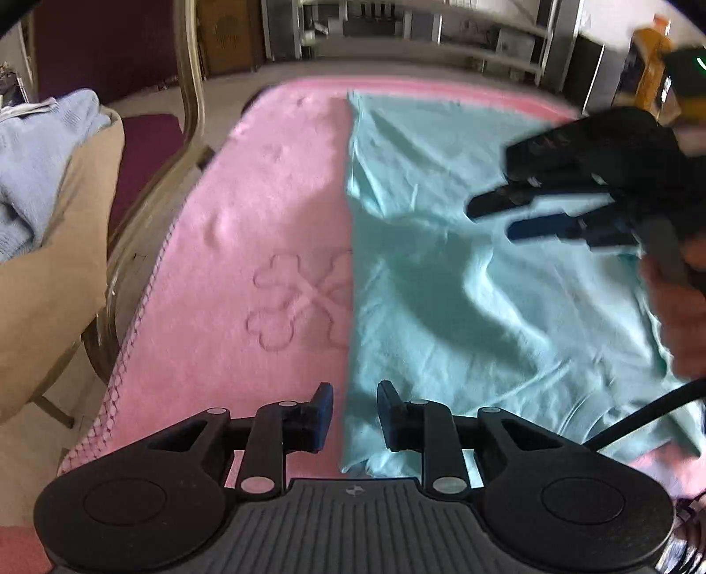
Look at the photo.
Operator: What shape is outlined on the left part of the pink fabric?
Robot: Crossed bones
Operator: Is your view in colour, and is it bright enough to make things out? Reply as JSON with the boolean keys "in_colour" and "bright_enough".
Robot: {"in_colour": true, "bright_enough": true}
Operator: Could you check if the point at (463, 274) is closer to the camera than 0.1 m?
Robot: no
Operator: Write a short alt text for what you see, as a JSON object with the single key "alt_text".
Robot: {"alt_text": "A teal cloth lying partly folded on a pink blanket, with black gripper jaws in the foreground and a chair to the left."}
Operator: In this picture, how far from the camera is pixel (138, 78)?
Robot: 0.295 m
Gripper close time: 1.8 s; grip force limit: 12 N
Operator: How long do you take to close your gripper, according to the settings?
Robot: The gripper close time is 1.8 s.
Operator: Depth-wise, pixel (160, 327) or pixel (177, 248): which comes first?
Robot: pixel (160, 327)
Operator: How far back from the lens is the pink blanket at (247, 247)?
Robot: 0.235 m
